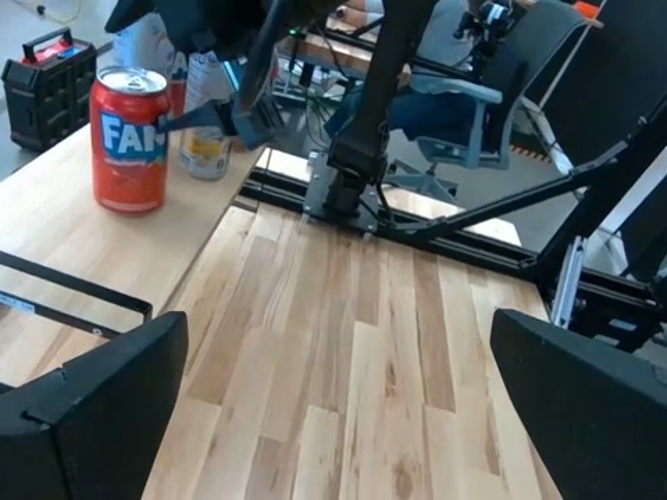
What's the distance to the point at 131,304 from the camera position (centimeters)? Depth: 30.0 cm.
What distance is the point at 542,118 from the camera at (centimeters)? Depth: 450.7 cm.
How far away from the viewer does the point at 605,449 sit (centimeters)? Somewhere near 7.5 cm.
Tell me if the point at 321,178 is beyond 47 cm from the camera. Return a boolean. true
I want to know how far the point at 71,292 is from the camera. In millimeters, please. It's 330 mm away.
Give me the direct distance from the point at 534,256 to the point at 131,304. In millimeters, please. It's about 708 mm.
